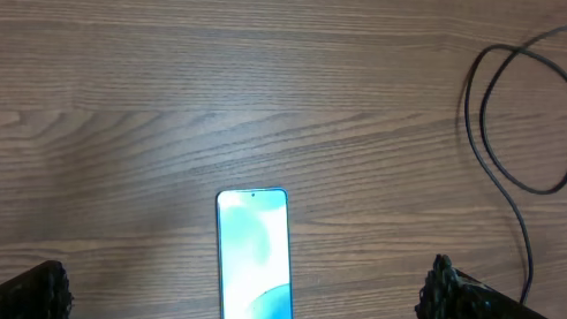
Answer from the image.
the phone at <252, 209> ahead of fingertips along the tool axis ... 0.255 m
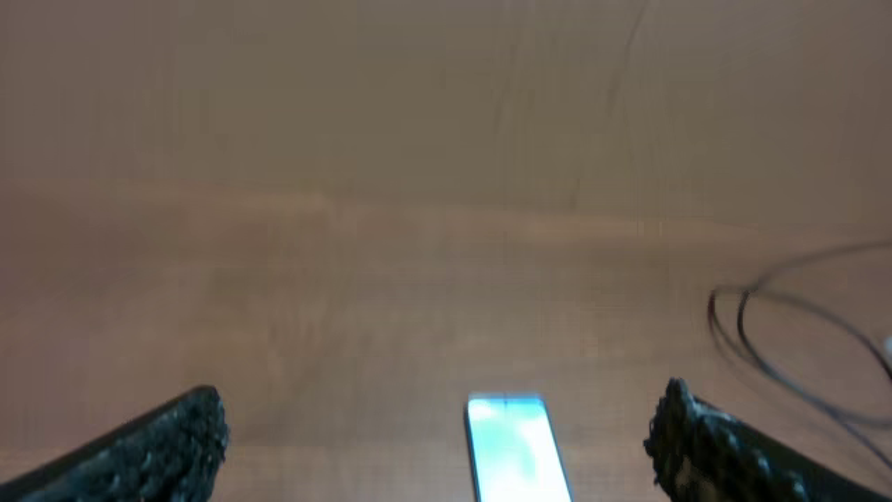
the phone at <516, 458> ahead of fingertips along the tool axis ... 0.191 m
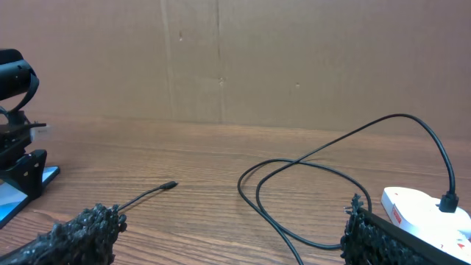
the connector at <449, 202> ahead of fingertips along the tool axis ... 0.135 m
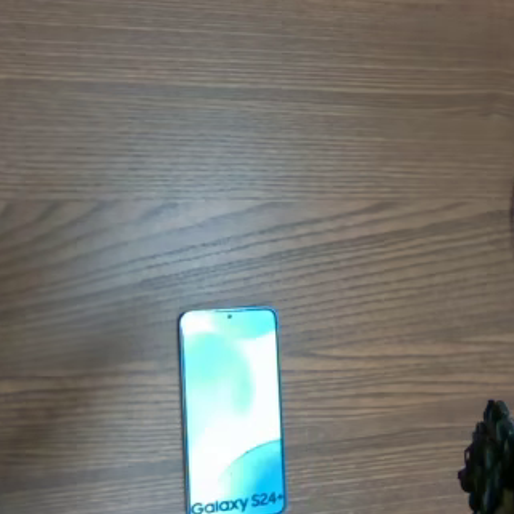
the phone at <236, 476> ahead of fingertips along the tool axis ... 0.205 m
